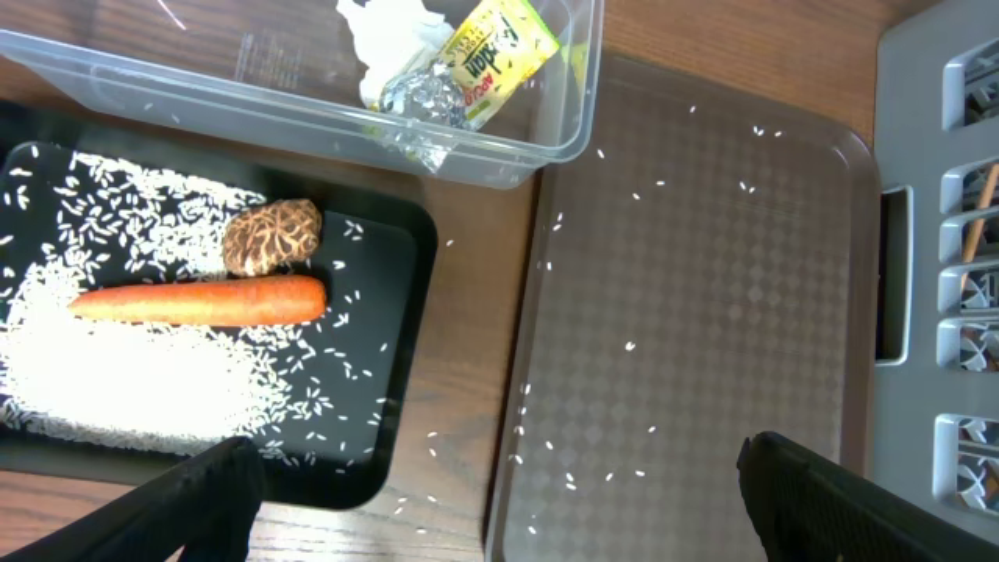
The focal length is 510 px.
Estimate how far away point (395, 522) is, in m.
0.326
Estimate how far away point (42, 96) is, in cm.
30.7
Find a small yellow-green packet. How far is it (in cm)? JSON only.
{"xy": [501, 46], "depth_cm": 33.3}
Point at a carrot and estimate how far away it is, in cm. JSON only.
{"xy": [266, 302], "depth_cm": 30.0}
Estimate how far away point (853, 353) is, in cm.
41.4
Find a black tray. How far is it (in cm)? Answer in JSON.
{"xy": [391, 259], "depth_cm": 34.0}
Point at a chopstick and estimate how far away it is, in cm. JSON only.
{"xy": [976, 234], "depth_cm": 36.8}
